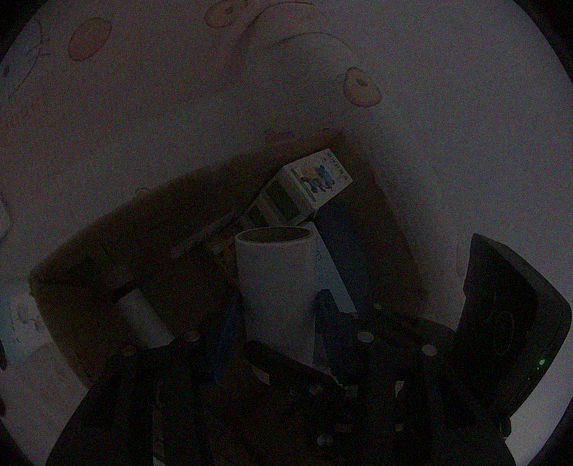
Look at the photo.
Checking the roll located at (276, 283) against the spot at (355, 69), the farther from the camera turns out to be the spot at (355, 69).
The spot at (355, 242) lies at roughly 26 cm from the camera.
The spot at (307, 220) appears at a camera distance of 22 cm.
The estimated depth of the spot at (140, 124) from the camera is 26 cm.
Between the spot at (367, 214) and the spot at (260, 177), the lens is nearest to the spot at (260, 177).
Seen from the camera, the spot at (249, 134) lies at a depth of 34 cm.
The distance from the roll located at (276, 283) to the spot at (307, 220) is 13 cm.
